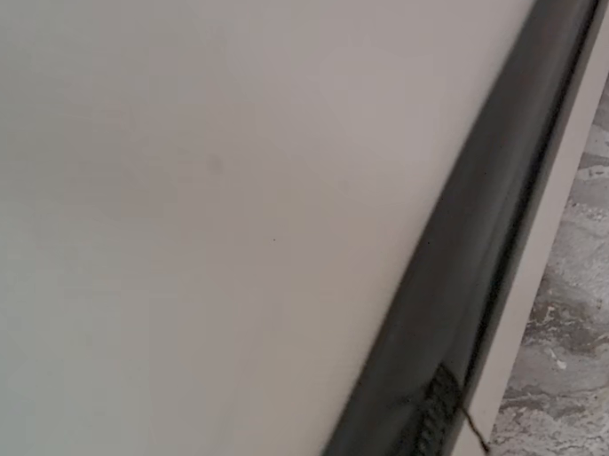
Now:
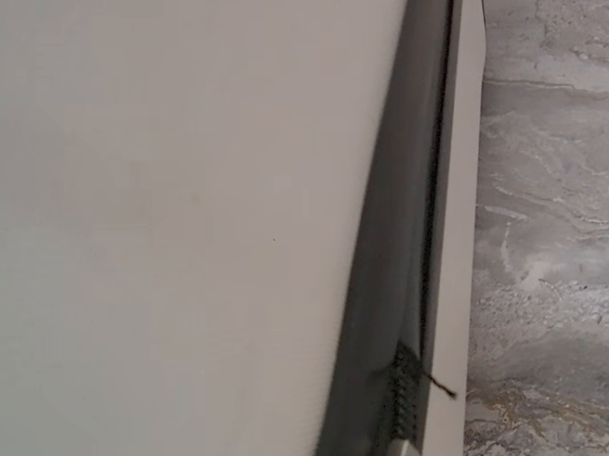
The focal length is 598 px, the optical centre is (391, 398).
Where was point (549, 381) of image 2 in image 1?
out of view
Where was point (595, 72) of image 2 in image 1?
out of view
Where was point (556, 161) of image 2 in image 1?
out of view
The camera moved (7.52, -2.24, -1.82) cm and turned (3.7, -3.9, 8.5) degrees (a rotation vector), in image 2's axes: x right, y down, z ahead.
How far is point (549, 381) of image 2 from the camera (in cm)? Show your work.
Same point in image 1: out of view, so can't triangulate
Depth ≈ 22.6 cm
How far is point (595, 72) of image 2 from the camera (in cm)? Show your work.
Same point in image 1: out of view, so can't triangulate
Depth ≈ 32.7 cm
